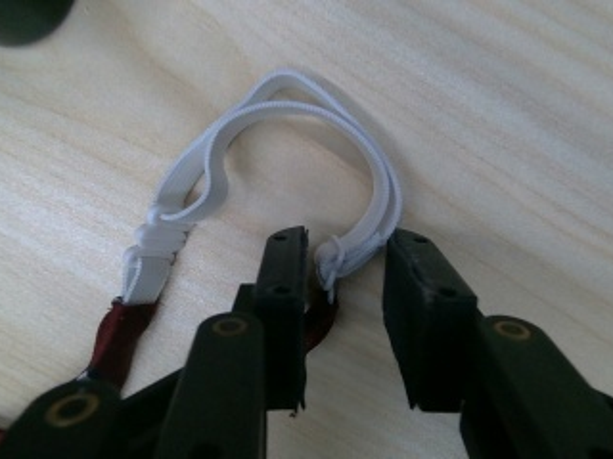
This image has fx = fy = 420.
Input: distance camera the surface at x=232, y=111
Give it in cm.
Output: 10.6 centimetres
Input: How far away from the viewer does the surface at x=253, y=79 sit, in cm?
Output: 11.0 centimetres
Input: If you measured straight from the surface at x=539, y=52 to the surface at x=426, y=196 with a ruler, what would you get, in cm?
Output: 4.6 centimetres
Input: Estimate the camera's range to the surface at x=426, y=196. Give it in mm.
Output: 111 millimetres
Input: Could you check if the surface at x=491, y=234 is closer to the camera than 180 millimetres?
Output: yep
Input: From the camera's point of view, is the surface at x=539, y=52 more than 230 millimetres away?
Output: nope
